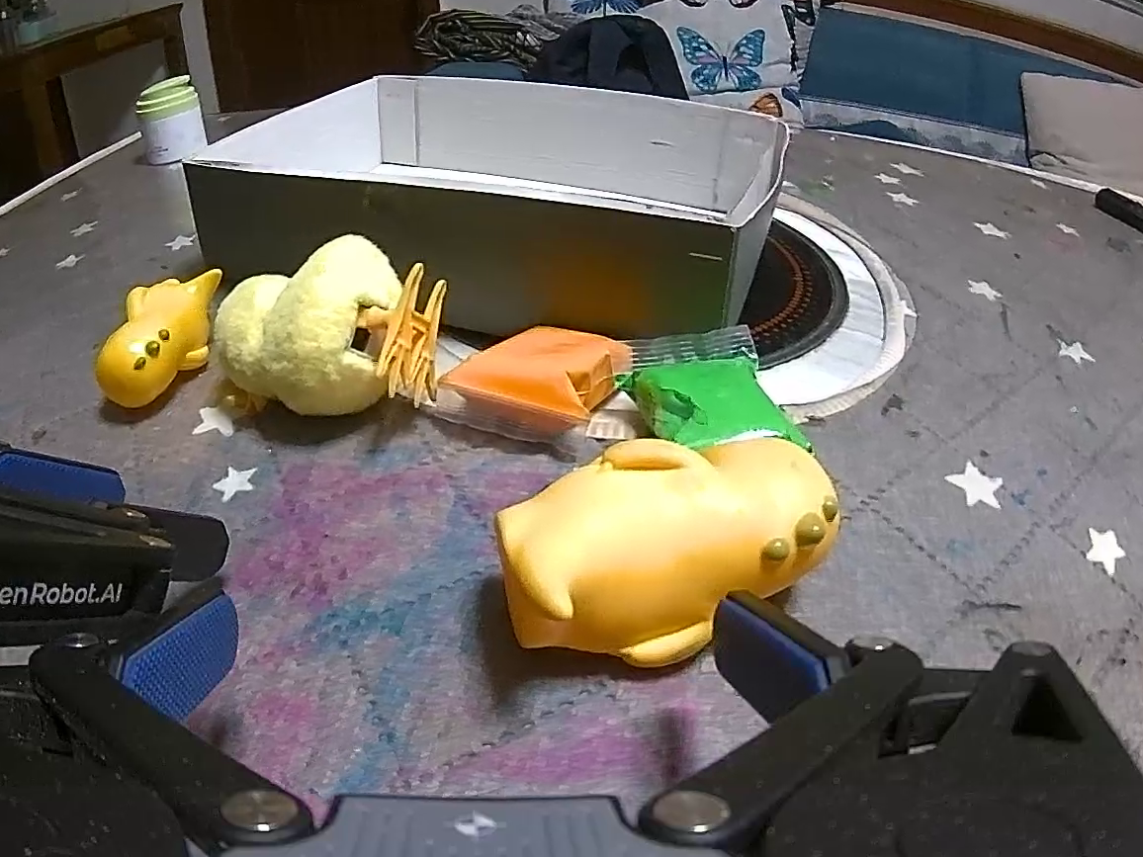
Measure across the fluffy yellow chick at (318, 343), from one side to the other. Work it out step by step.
Physical span: about 5.3 cm
Edge pixels: (289, 278), (350, 412)
Span in the image = sqrt((350 - 289)^2 + (412 - 278)^2) = 147 px
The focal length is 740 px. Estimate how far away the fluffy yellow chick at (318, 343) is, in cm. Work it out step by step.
Depth = focal length * physical span / span in the image = 740 * 5.3 / 147 = 26.7 cm
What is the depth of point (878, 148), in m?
0.563
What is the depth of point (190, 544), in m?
0.188
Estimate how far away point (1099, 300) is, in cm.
33.1
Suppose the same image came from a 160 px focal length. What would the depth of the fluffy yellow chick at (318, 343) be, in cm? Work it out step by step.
Depth = focal length * physical span / span in the image = 160 * 5.3 / 147 = 5.8 cm
